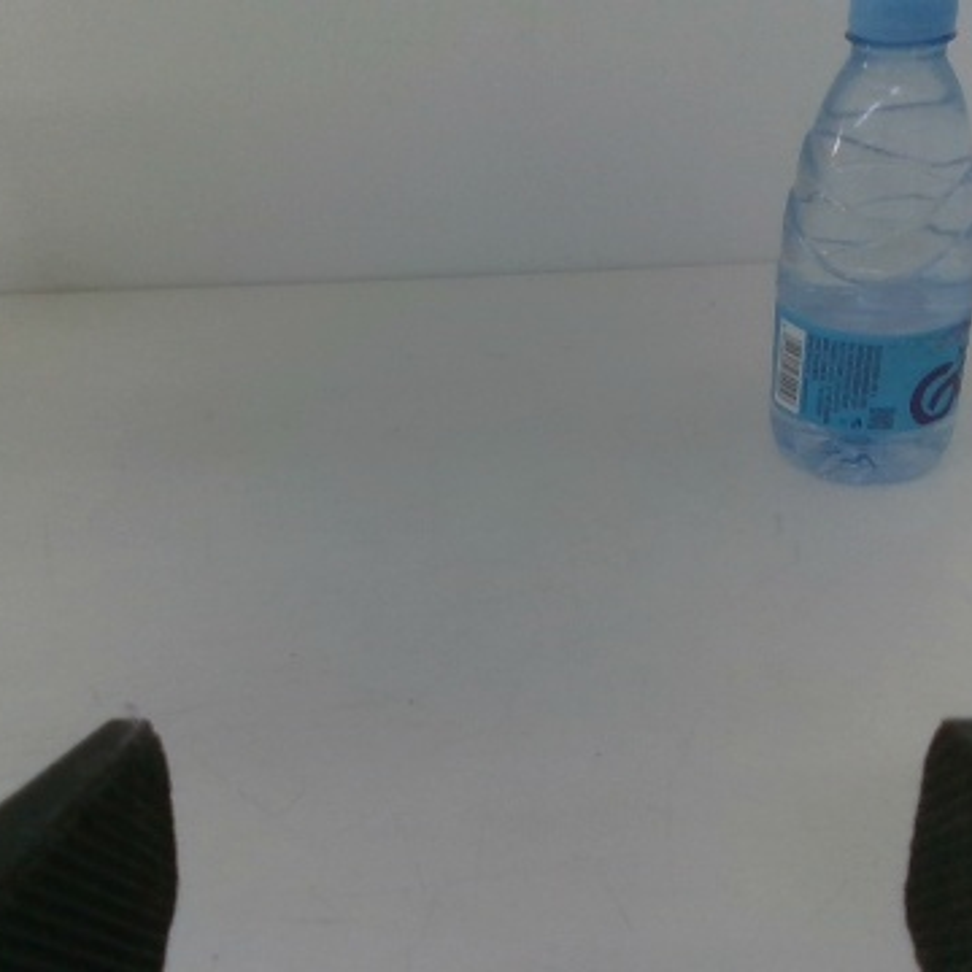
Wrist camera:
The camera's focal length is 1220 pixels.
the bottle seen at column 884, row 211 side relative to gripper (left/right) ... Right
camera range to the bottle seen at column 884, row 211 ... 39.0 centimeters
